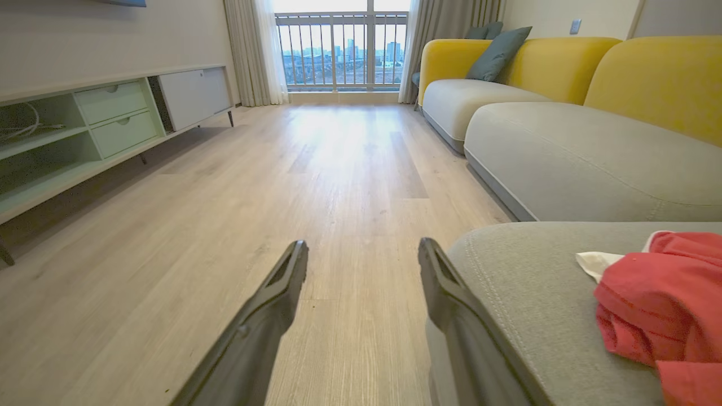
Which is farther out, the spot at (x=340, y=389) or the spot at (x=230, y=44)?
The spot at (x=230, y=44) is deeper.
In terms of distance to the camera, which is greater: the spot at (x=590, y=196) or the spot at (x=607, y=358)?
The farther one is the spot at (x=590, y=196).
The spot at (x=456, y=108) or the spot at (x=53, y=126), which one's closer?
Pretty sure it's the spot at (x=53, y=126).
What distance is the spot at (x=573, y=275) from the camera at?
Its depth is about 318 millimetres.
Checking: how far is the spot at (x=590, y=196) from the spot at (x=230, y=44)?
It comes to 3565 millimetres.
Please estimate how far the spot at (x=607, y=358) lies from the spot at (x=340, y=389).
~486 millimetres
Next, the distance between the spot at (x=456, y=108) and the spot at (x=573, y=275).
About 1611 millimetres.
